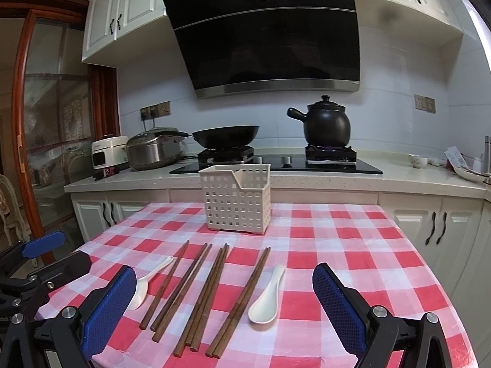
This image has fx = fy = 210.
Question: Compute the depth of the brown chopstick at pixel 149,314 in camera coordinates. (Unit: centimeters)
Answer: 26.4 centimeters

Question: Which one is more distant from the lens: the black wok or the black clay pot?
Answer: the black wok

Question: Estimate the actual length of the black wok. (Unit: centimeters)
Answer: 26.2 centimeters

